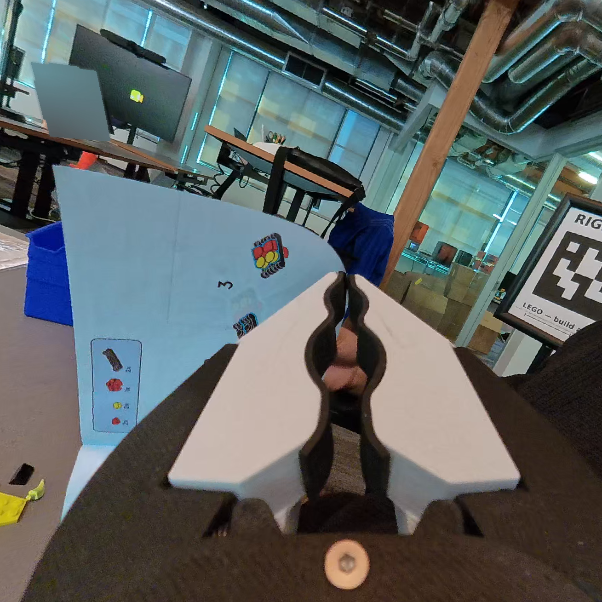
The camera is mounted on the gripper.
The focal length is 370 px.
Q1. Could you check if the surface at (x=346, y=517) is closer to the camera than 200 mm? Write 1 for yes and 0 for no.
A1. 0

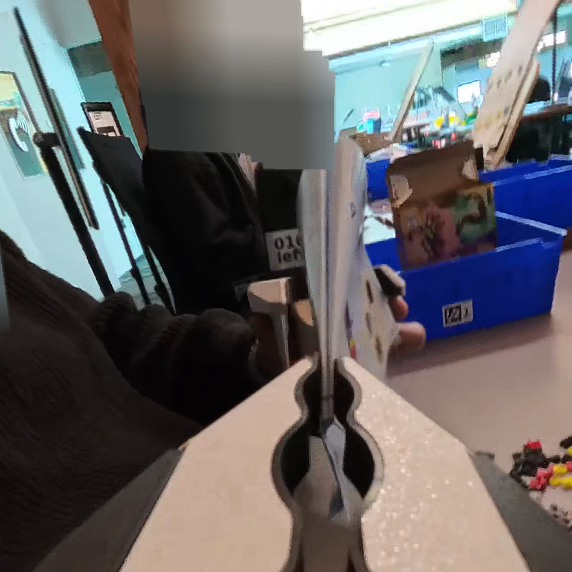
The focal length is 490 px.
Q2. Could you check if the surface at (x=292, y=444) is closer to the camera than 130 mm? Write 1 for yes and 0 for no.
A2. 1

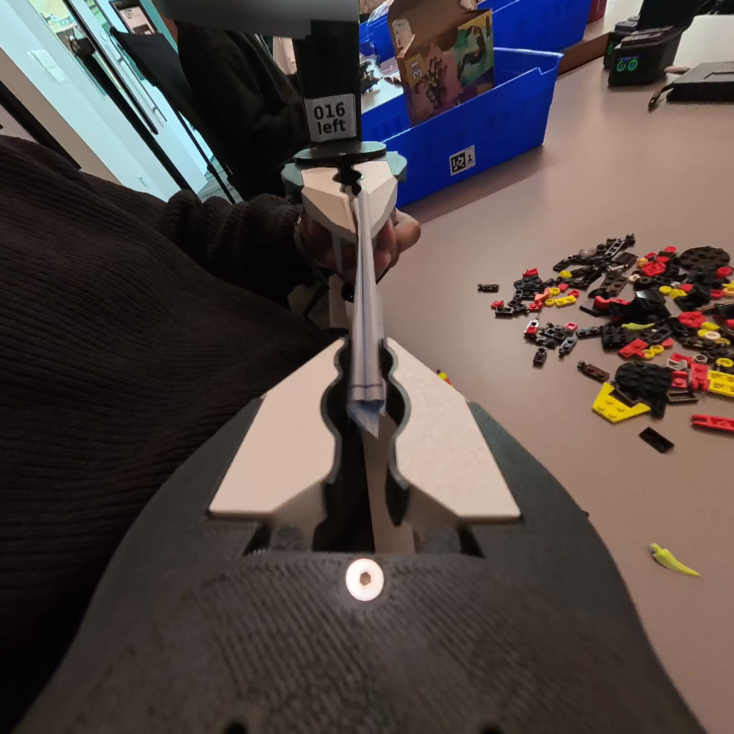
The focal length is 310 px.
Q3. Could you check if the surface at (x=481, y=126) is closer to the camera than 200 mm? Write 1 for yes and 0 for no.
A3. 0

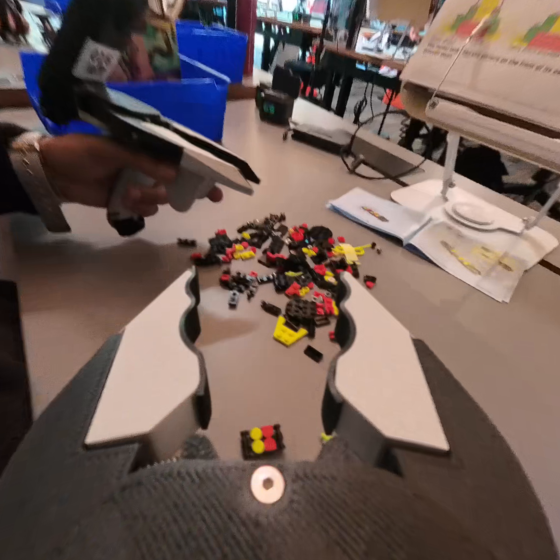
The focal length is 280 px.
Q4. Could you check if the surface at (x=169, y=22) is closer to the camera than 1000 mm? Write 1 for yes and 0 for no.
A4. 1

